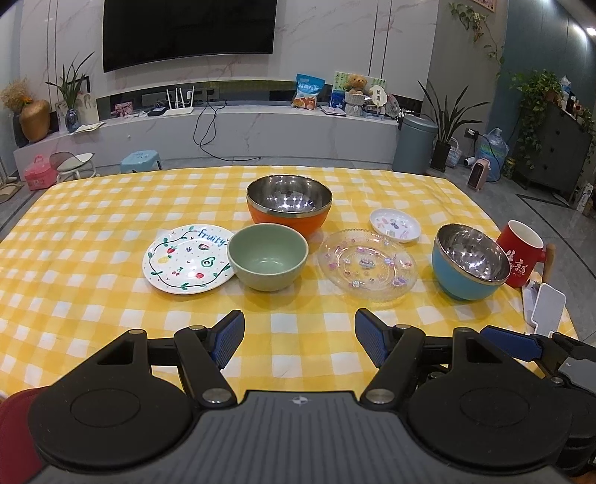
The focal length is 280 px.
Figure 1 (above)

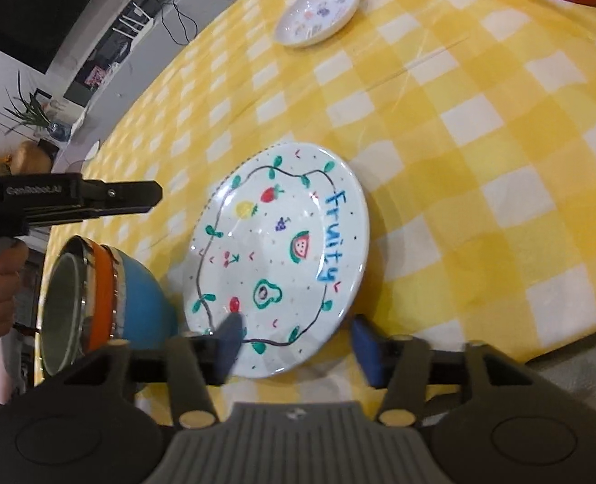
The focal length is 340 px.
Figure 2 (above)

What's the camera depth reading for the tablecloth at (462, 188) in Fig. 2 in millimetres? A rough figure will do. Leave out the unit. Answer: 158
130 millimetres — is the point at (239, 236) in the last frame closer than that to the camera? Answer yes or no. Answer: No.
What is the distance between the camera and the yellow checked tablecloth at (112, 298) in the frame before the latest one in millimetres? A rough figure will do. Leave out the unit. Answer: 307
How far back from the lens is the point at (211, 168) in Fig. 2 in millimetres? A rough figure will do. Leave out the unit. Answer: 307
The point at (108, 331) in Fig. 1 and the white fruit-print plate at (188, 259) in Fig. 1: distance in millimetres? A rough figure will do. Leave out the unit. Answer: 154
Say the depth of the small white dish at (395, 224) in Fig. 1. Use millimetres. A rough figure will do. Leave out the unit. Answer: 495
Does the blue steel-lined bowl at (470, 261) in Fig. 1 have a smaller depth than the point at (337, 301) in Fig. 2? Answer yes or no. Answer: No.
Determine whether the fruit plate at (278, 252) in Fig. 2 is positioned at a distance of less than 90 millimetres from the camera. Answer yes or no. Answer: No.
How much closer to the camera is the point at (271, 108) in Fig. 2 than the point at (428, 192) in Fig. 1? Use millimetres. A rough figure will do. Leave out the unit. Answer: 315
